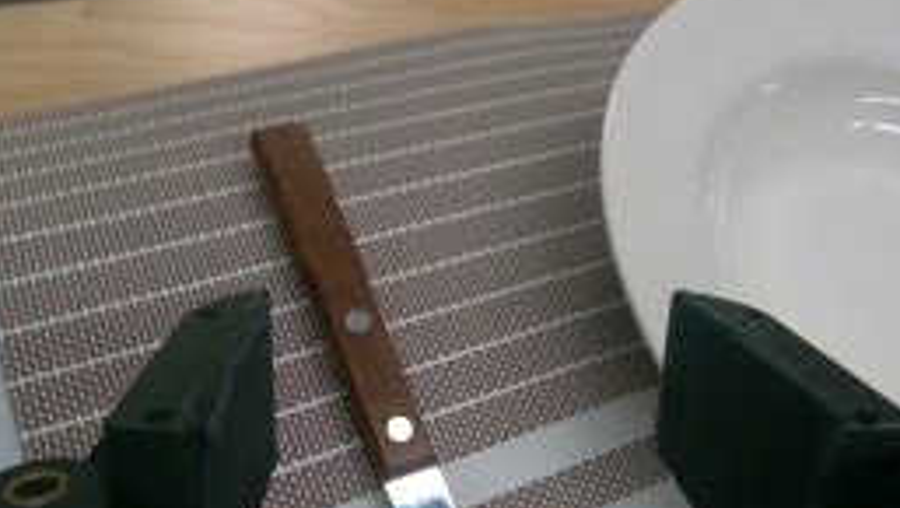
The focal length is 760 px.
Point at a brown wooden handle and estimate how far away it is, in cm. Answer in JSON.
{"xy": [302, 197], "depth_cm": 20.1}
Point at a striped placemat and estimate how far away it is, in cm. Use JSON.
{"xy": [127, 232], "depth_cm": 19.8}
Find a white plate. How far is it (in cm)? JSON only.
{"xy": [870, 141], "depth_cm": 24.5}
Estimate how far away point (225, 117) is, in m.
0.23
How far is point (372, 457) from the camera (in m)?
0.18
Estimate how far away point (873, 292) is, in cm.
22.6
